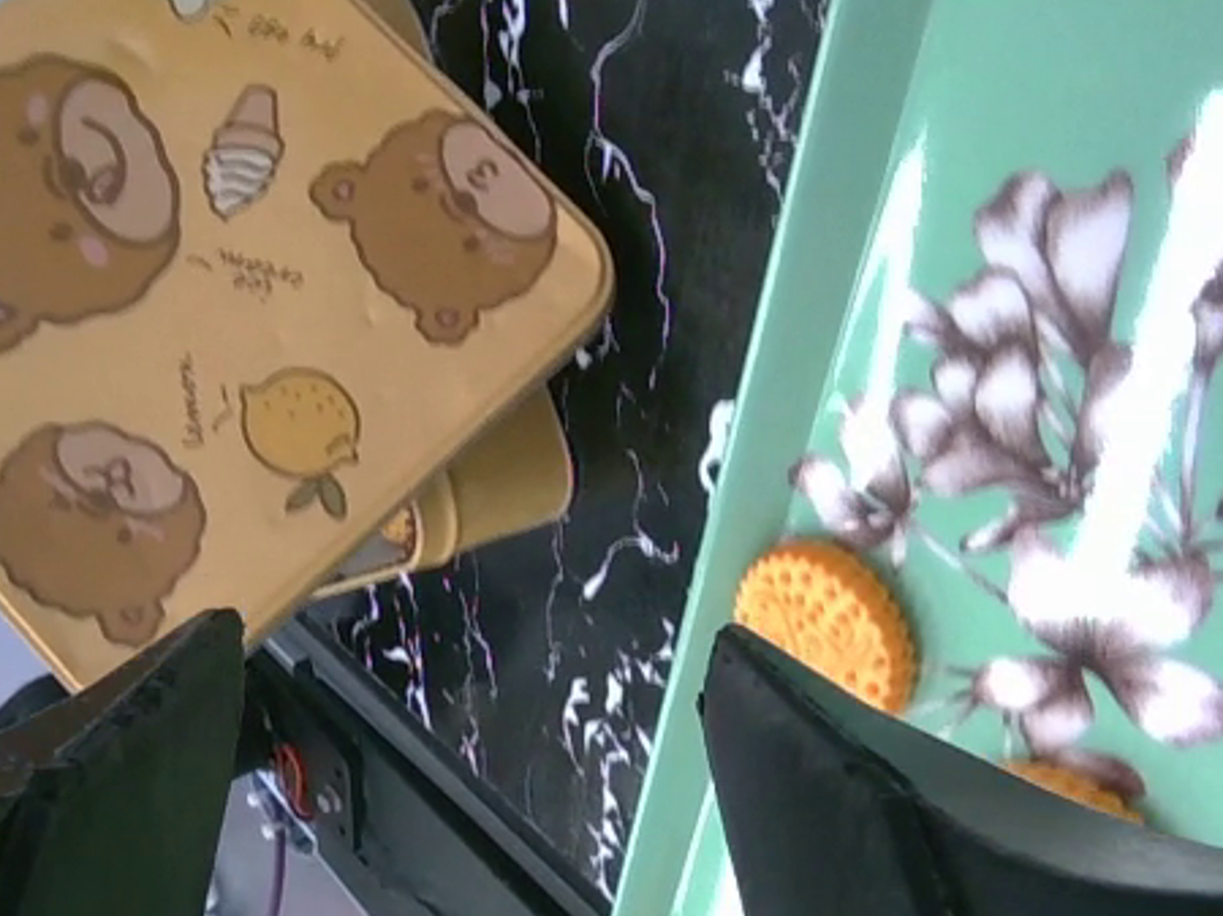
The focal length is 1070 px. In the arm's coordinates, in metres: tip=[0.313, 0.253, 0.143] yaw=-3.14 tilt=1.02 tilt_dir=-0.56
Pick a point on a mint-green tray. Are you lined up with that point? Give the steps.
Mint-green tray: pixel (1042, 365)
Where the gripper would land if lowered straight down: (966, 449)
Gap right in the image ≈ 0.011 m
Gap up in the image ≈ 0.020 m
Image right, in the arm's axes = (cos(yaw), sin(yaw)) = (cos(-3.14), sin(-3.14)) = (-1.000, -0.002)
Image up, in the arm's axes = (-sin(yaw), cos(yaw)) = (0.002, -1.000)
Move = gap right × image right + gap up × image up = 0.011 × (-1.000, -0.002) + 0.020 × (0.002, -1.000) = (-0.011, -0.020) m
Goal = tip + move = (0.313, 0.253) + (-0.011, -0.020) = (0.302, 0.233) m
Distance to move = √((-0.011)² + (-0.020)²) = 0.023 m
Lined up (within 0.02 m)? 0.023 ≥ 0.02, so no
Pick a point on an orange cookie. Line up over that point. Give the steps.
Orange cookie: pixel (811, 596)
Where the gripper would land if lowered straight down: (966, 449)
Gap right in the image ≈ -0.026 m
Gap up in the image ≈ -0.043 m
Image right, in the arm's axes = (cos(yaw), sin(yaw)) = (cos(-3.14), sin(-3.14)) = (-1.000, -0.002)
Image up, in the arm's axes = (-sin(yaw), cos(yaw)) = (0.002, -1.000)
Move = gap right × image right + gap up × image up = -0.026 × (-1.000, -0.002) + (-0.043) × (0.002, -1.000) = (0.026, 0.043) m
Goal = tip + move = (0.313, 0.253) + (0.026, 0.043) = (0.339, 0.296) m
Distance to move = √(0.026² + 0.043²) = 0.050 m
Lined up to begin with (within 0.02 m)? 0.050 ≥ 0.02, so no
